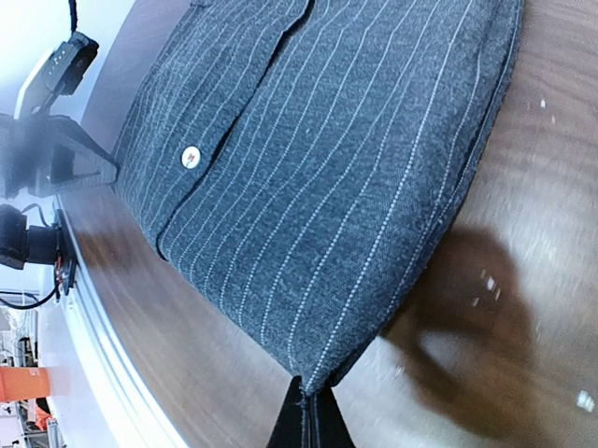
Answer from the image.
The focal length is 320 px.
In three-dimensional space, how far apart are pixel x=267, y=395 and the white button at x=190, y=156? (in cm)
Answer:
Around 14.1 cm.
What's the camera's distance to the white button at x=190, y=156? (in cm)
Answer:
Around 17.6 cm.
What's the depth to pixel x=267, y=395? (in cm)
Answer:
Around 14.9 cm.
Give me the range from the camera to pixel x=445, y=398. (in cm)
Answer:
Around 10.1 cm.
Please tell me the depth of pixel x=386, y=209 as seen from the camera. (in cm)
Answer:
Around 10.7 cm.
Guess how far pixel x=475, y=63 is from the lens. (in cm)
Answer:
Around 9.8 cm.
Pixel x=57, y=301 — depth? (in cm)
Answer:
Around 42.5 cm.
